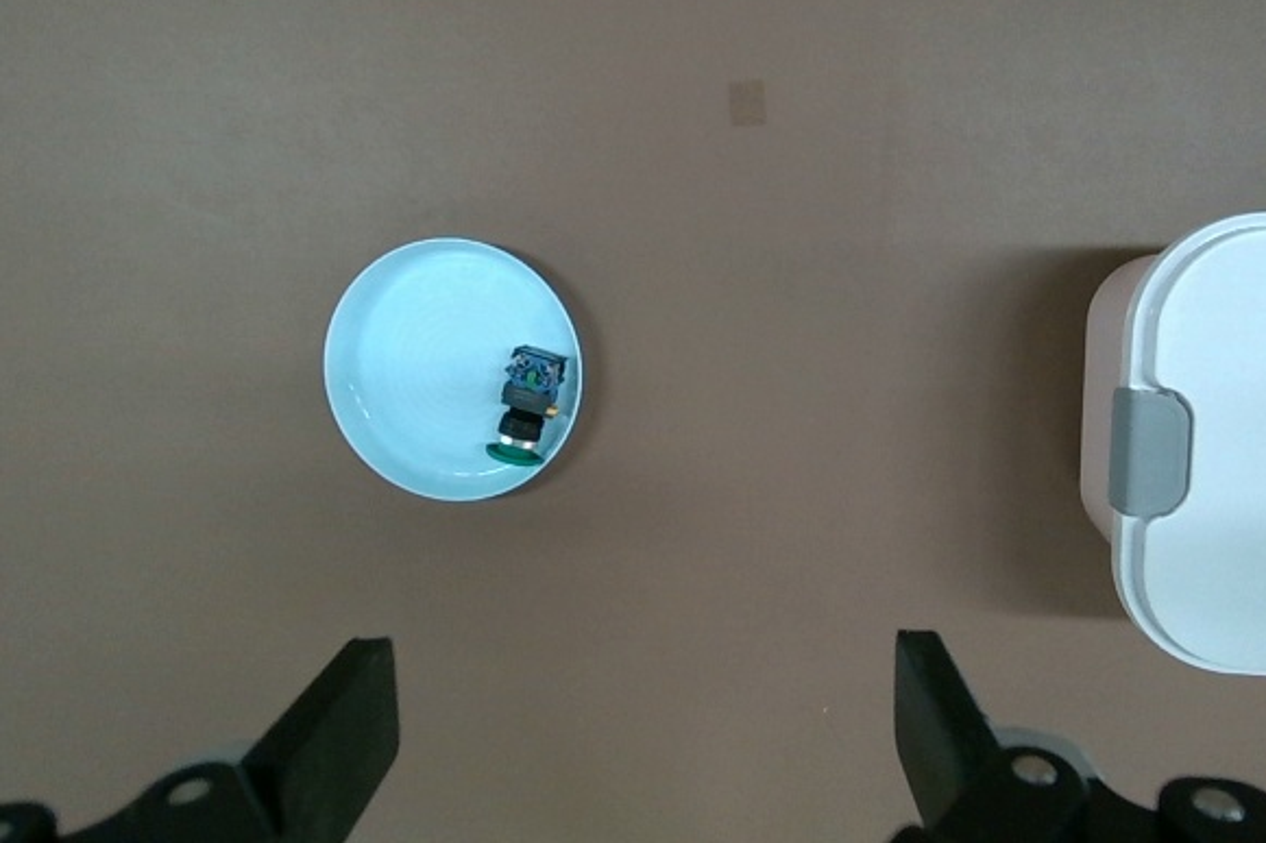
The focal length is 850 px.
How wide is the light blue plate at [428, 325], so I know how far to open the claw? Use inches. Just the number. 7.2
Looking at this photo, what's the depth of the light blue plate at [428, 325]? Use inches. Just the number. 23.6
